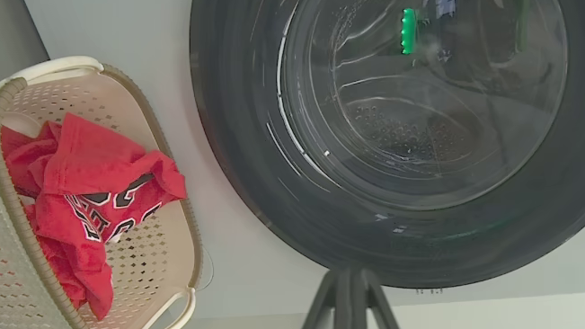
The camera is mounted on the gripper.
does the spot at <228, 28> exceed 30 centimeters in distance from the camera Yes.
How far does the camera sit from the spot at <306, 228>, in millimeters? 507 millimeters.
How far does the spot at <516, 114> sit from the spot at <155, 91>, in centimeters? 40.1 centimeters.
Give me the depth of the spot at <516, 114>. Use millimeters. 460 millimeters.
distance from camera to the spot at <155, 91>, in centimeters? 53.4 centimeters.
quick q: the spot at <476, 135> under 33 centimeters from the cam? No.
